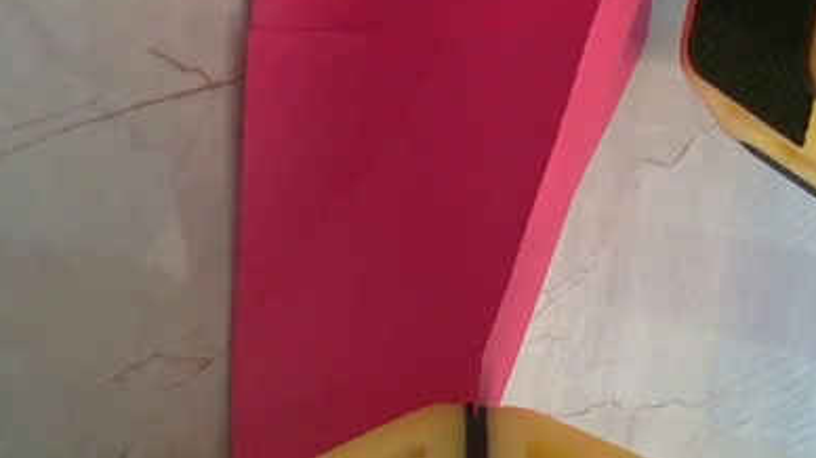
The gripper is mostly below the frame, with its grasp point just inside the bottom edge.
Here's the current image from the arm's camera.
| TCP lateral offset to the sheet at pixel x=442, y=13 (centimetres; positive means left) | 0.4 |
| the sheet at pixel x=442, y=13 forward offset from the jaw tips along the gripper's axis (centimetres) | 1.7 |
